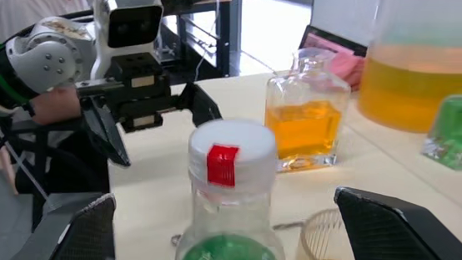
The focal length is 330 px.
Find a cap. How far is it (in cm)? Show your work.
Position in the image: (233, 152)
Endpoints: (189, 156), (276, 156)
Size in pixels = 276 - 189 = 87 px
Physical size ≈ 3.6 cm
Depth = focal length × physical size / size in pixels = 330 × 3.6 / 87 = 13.7 cm
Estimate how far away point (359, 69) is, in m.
0.638
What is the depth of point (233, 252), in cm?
16.1
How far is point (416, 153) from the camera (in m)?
0.470
